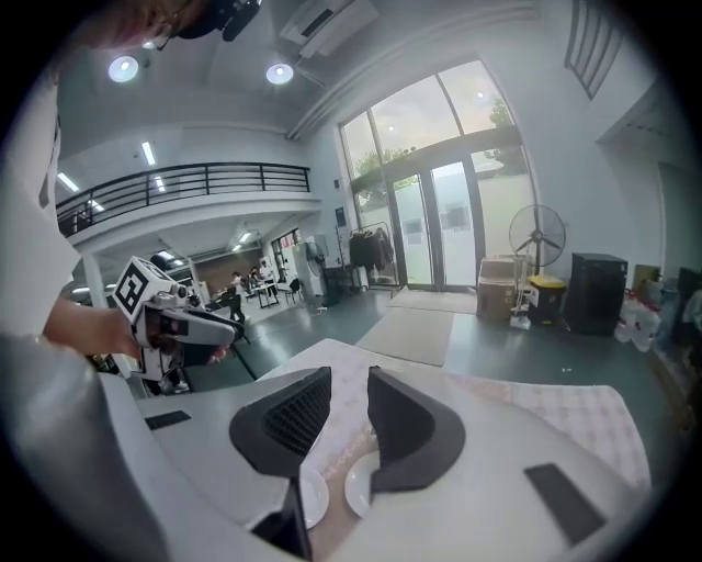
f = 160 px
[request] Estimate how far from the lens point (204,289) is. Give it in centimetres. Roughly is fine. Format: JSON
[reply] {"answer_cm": 444}
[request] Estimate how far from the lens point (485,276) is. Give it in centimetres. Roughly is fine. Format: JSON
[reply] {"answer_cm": 206}
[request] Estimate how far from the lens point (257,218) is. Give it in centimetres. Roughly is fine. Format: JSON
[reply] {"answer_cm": 360}
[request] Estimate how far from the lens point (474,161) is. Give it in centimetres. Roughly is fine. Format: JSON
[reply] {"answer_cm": 193}
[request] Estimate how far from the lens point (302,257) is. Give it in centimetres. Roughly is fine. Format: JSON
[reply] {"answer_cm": 446}
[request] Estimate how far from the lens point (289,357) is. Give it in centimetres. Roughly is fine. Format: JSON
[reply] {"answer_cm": 191}
